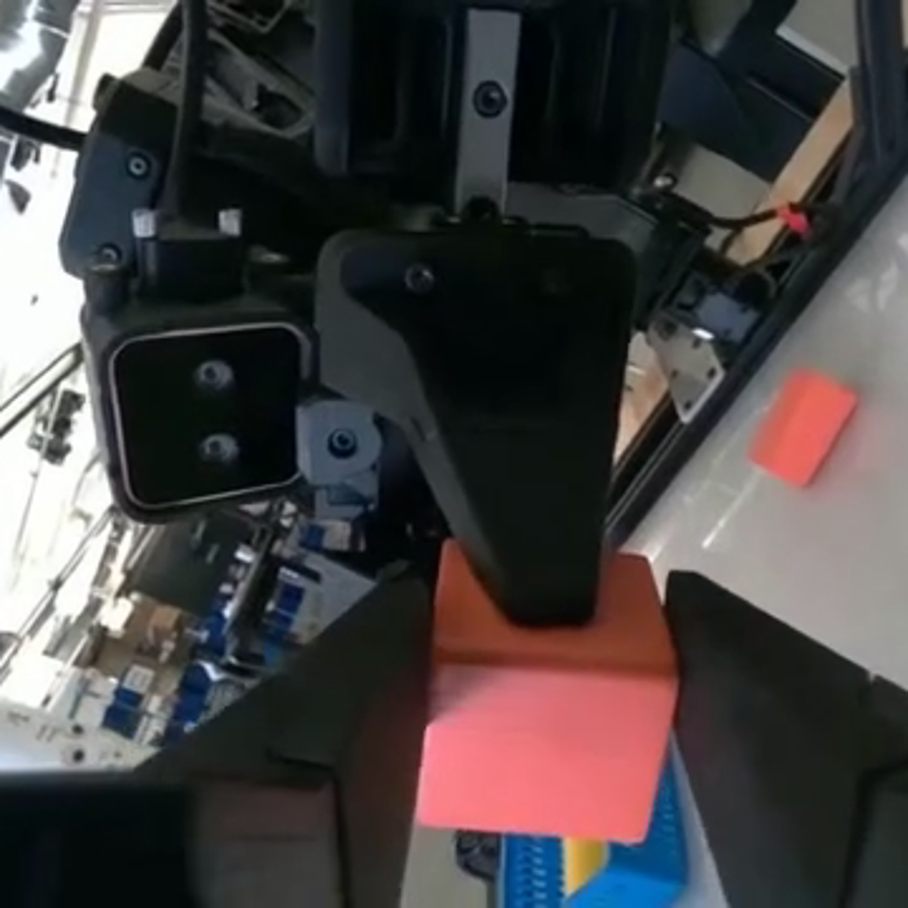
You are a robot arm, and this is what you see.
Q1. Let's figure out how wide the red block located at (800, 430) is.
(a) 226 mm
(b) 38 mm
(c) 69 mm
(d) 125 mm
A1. (b) 38 mm

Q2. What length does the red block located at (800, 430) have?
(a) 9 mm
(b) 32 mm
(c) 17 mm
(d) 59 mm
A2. (d) 59 mm

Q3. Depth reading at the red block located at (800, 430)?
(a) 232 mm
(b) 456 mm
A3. (b) 456 mm

